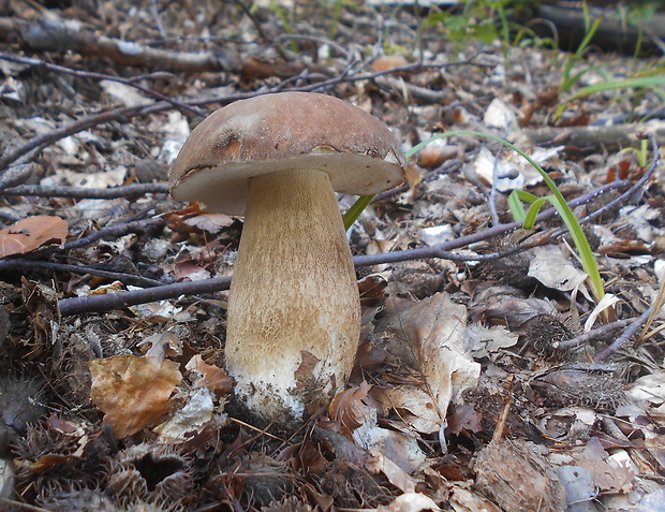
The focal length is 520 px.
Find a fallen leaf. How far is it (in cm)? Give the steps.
Location: (440, 347)
Opposite edges: (425, 298), (443, 420)
Span in pixels = √((443 − 425)² + (420 − 298)²) = 123 px
Actual span ≈ 5.6 cm
Depth = focal length × actual span ÷ span in pixels = 520 × 5.6 ÷ 123 = 23.7 cm
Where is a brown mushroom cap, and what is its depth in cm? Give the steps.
Location: (284, 148)
Opposite edges: (177, 159), (396, 140)
Span in pixels = √((396 − 177)² + (159 − 140)²) = 220 px
Actual span ≈ 8.3 cm
Depth = focal length × actual span ÷ span in pixels = 520 × 8.3 ÷ 220 = 19.6 cm
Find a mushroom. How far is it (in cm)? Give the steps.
Location: (290, 237)
Opposite edges: (286, 92), (290, 421)
Span in pixels = √((290 − 286)² + (421 − 92)²) = 329 px
Actual span ≈ 13.6 cm
Depth = focal length × actual span ÷ span in pixels = 520 × 13.6 ÷ 329 = 21.5 cm
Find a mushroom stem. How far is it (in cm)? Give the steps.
Location: (292, 297)
Opposite edges: (287, 422), (296, 171)
Span in pixels = √((296 − 287)² + (422 − 171)²) = 251 px
Actual span ≈ 10.6 cm
Depth = focal length × actual span ÷ span in pixels = 520 × 10.6 ÷ 251 = 22.0 cm
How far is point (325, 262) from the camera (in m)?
0.224
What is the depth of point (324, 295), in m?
0.217
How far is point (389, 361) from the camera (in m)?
0.243
